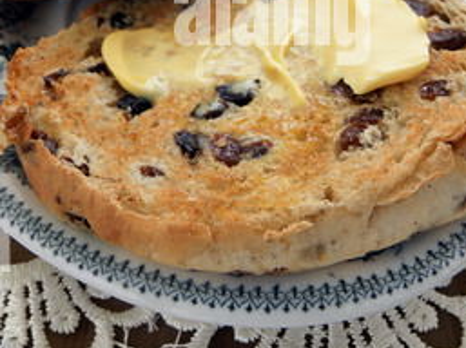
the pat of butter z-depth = 21.1 centimeters
